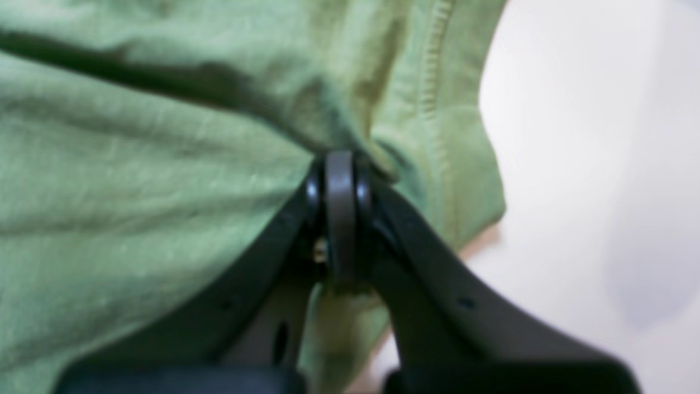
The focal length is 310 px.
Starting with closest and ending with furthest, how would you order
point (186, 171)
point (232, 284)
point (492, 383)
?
point (492, 383) < point (232, 284) < point (186, 171)

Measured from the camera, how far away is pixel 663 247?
0.414 ft

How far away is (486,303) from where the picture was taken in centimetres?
5.8

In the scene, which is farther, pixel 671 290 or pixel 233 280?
pixel 671 290

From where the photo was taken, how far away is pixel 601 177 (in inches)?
4.66

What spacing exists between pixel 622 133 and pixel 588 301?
0.068m

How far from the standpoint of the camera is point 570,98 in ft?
0.378

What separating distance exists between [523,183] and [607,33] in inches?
2.59

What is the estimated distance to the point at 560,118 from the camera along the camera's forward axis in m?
0.115

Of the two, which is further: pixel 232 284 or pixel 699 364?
pixel 699 364

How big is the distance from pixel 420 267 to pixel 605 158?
10.2cm

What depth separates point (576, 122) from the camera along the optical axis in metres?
0.116

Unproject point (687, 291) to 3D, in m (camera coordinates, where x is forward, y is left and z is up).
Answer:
(0.131, -0.148, -0.041)

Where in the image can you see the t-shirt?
[131, 192]

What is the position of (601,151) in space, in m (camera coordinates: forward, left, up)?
(0.118, -0.097, 0.018)

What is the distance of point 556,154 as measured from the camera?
116 millimetres

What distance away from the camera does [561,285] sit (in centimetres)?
12.0

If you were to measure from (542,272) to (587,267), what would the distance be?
0.020 m
